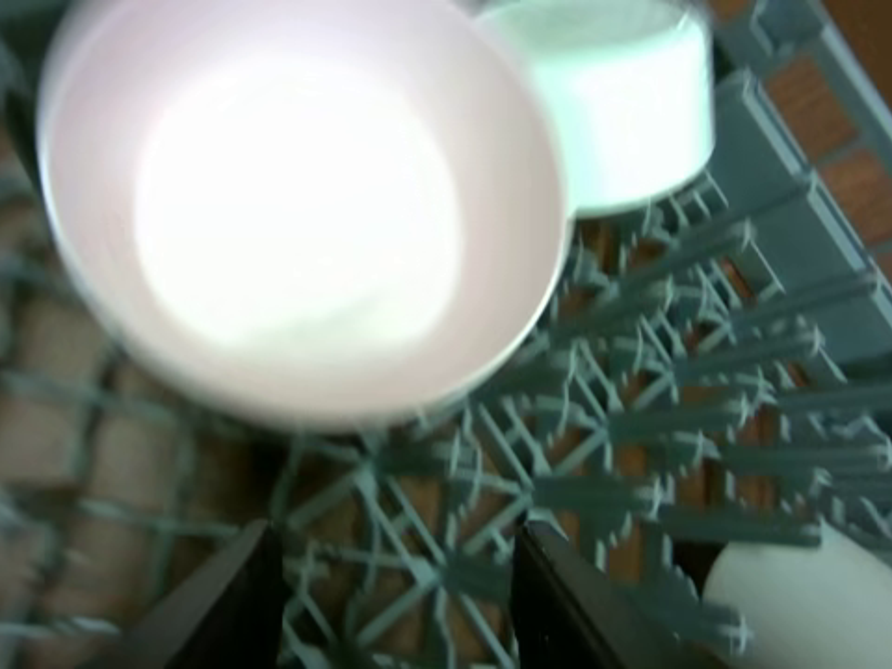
1. Find: distance between gripper tips and the grey dish rack near x=729, y=355.
It's 9.2 in.
